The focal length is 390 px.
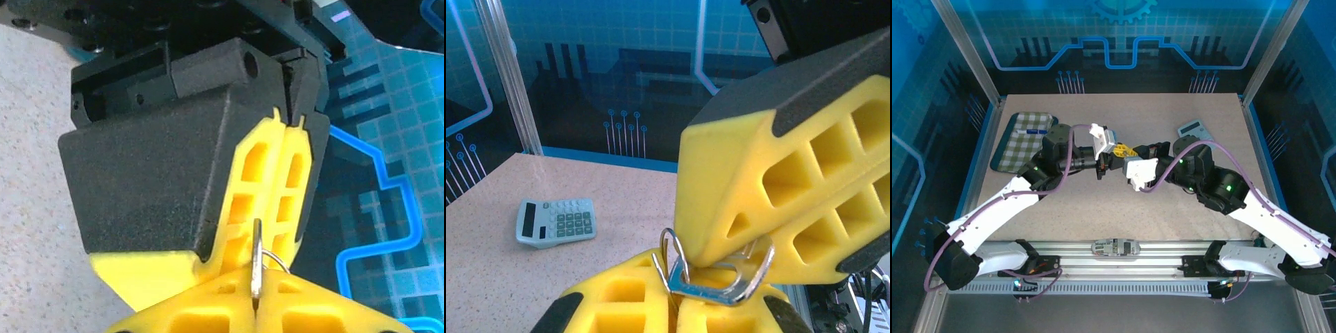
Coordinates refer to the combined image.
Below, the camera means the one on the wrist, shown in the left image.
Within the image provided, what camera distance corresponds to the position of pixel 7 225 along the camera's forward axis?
1.353 feet

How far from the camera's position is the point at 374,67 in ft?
2.353

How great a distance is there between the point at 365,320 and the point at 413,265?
0.616m

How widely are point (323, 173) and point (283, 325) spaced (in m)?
0.687

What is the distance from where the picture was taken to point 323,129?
0.385ft

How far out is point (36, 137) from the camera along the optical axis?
46.1 cm

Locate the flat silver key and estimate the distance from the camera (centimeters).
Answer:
(255, 270), 8.2 centimeters

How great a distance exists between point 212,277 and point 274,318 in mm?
22

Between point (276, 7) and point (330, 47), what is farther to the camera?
point (330, 47)

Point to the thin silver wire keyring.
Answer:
(278, 262)

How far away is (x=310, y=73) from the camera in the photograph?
105 mm

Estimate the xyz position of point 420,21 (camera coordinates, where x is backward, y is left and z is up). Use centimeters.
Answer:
(-7.6, -4.1, 3.0)

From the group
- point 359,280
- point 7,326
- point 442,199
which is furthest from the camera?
point 359,280

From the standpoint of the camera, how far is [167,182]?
0.086 m

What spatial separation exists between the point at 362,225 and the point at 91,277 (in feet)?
1.443

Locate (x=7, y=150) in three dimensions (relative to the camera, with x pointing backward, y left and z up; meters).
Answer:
(-0.431, 0.229, 0.017)

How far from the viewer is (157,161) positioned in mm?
89

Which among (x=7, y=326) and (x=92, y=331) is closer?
(x=7, y=326)

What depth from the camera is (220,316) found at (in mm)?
73
